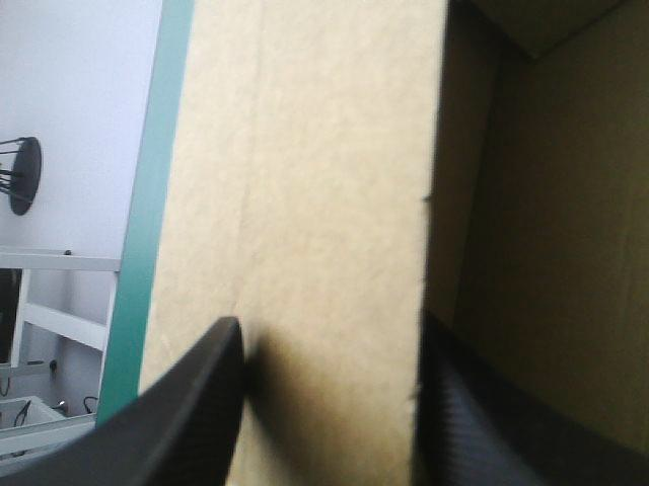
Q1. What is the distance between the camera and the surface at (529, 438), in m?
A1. Approximately 0.067 m.

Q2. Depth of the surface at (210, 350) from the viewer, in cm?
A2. Approximately 9.6 cm.

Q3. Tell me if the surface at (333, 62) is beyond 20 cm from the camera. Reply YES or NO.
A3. NO.

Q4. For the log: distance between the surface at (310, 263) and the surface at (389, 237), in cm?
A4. Approximately 2.1 cm.

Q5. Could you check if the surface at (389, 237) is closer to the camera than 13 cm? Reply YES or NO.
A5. YES.

